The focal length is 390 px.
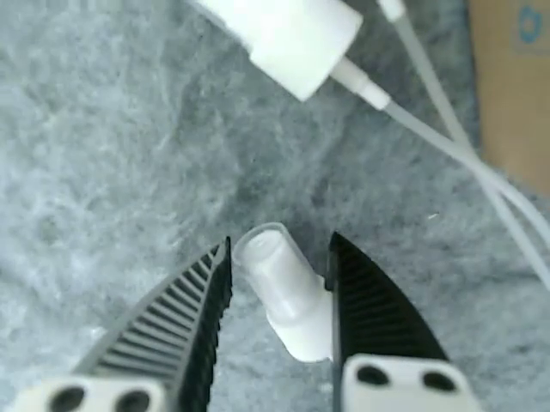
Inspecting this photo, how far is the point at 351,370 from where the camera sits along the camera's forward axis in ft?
0.244

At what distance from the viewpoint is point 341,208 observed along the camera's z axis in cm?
11.8

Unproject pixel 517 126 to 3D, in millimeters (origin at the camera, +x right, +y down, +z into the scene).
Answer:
(55, -19, 88)

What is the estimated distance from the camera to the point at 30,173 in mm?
114

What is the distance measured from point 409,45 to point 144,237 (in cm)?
9.4

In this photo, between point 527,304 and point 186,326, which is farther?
point 527,304

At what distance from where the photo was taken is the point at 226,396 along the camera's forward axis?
15.3cm

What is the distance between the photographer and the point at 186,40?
0.099 metres

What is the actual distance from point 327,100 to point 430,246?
5.7 centimetres

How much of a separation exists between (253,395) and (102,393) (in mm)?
94

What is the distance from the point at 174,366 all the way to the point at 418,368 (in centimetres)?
4.9

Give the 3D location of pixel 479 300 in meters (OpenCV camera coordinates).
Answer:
(0.070, 0.031, 0.132)

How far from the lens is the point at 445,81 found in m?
0.103

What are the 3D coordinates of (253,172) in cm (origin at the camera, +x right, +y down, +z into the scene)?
(-0.6, -1.1, 11.3)

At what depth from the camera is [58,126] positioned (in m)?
0.108

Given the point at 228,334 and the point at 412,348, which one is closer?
the point at 412,348

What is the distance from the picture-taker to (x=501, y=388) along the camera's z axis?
0.490ft

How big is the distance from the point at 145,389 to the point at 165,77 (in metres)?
0.075

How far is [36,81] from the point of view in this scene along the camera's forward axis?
0.103m

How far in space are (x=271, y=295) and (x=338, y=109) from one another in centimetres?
5.7

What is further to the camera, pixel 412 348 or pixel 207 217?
pixel 207 217
